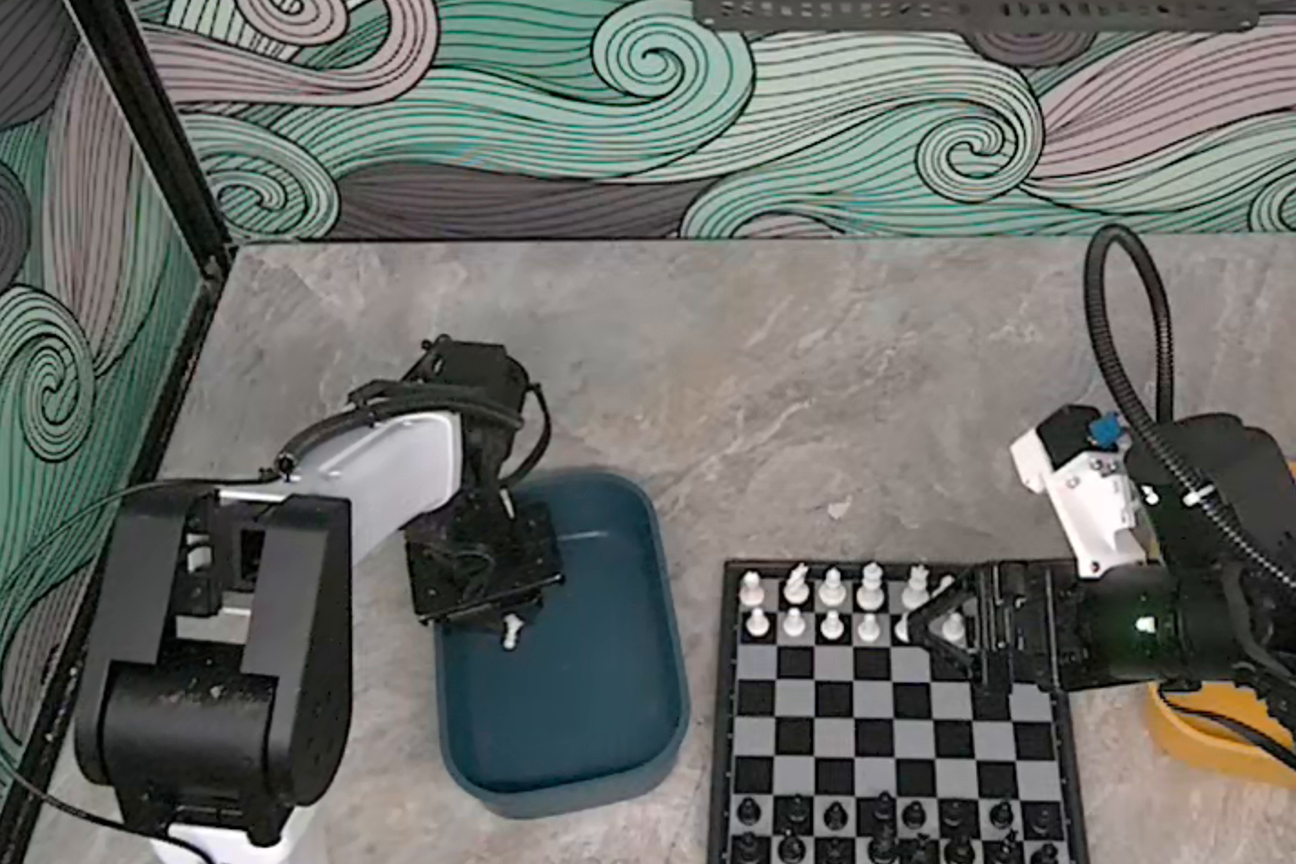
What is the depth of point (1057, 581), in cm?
66.6
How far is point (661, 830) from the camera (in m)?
0.887
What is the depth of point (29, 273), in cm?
99.7
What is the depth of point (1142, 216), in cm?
126.6
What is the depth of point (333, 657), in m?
0.552
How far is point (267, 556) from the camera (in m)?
0.541
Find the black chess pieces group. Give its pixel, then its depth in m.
(903, 835), 0.861 m
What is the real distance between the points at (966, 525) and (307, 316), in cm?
61.7
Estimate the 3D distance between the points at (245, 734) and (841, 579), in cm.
51.4
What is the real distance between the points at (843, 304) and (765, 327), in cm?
7.6
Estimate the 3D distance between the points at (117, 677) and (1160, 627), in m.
0.462
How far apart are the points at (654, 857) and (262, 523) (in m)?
0.425
